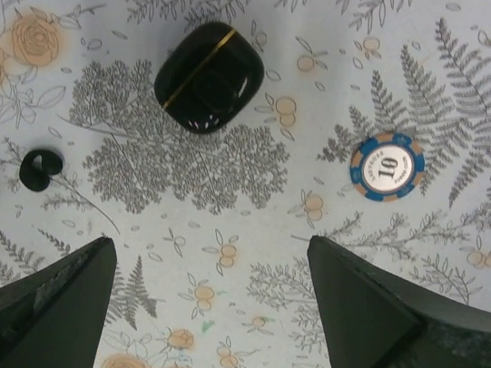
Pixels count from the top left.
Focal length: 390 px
**Question:** Does the poker chip at (387, 166) appear on the left or right relative to the tool tip?
**Answer:** I'm going with right.

**Question:** The poker chip at (387, 166): still ahead of the fingertips after they advance 0.2 meters in the direction they face? Answer yes or no.
**Answer:** No.

**Question:** Depth estimate for the charging case at (210, 77), please. Measure in m.
**Answer:** 0.190 meters or so.

**Question:** Relative to the gripper, how far over to the left or right is the charging case at (210, 77)? Measure in m.
**Answer:** Looks like 0.001 meters to the left.

